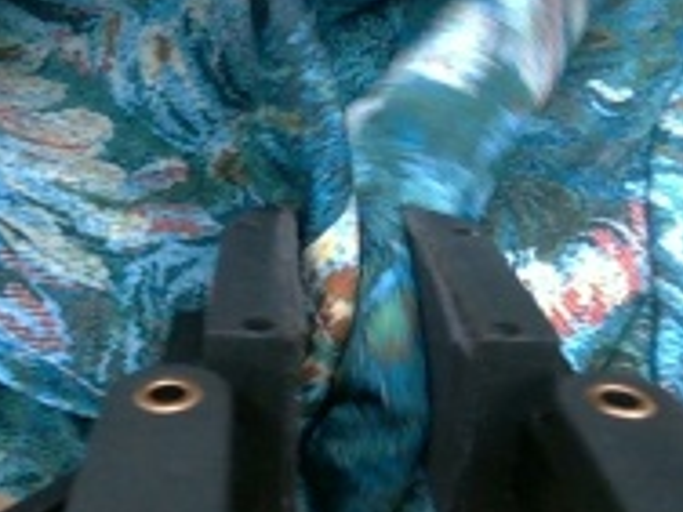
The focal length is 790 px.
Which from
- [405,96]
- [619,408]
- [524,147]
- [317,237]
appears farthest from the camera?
[524,147]

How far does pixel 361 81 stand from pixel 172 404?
4.13 inches

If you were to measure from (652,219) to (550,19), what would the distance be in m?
0.050

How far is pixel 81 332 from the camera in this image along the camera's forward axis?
0.091m

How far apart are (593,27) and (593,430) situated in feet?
0.441

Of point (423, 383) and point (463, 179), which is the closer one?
point (423, 383)

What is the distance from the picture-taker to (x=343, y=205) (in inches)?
3.74

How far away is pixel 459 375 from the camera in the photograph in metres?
0.076

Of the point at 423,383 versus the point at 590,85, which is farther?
the point at 590,85

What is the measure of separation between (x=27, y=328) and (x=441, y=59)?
81 millimetres

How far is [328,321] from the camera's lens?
0.087 m

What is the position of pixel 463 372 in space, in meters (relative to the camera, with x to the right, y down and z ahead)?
(0.011, 0.011, 0.074)

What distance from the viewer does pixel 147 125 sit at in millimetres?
137

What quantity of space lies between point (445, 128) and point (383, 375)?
0.047 m

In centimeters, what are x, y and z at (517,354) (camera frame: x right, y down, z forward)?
(1.6, 0.9, 7.4)

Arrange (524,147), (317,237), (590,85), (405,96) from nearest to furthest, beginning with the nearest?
(317,237) → (405,96) → (524,147) → (590,85)

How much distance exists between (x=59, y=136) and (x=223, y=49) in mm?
35

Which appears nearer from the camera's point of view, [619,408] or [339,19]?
[619,408]

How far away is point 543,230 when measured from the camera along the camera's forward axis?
0.117 m

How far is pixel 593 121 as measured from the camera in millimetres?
151

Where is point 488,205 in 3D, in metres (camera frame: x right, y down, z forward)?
(0.022, -0.008, 0.123)

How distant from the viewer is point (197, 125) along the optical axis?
136mm

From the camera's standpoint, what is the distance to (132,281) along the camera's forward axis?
0.104 metres
